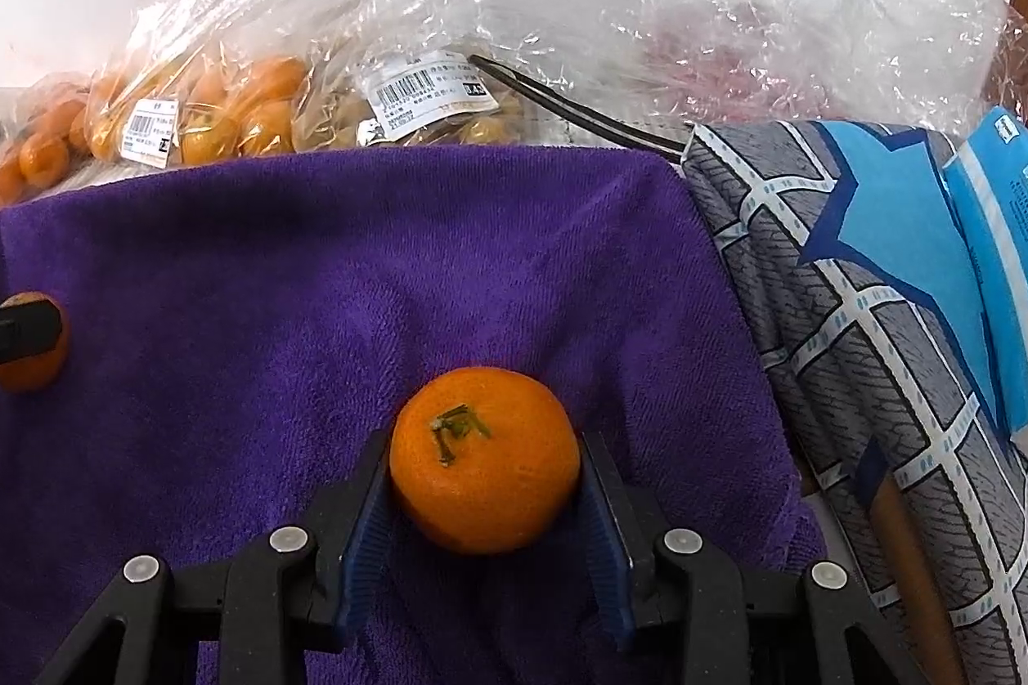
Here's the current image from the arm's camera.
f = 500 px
the orange located at (482, 445) broader than 5 cm
[A] Yes
[B] No
[B]
Distance of the purple towel located at (255, 315) relative to the orange located at (482, 445)?
[A] 6.5 cm
[B] 10.8 cm
[B]
Does the purple towel located at (255, 315) or the orange located at (482, 445) sit farther from the camera?
[A] the purple towel
[B] the orange
[A]
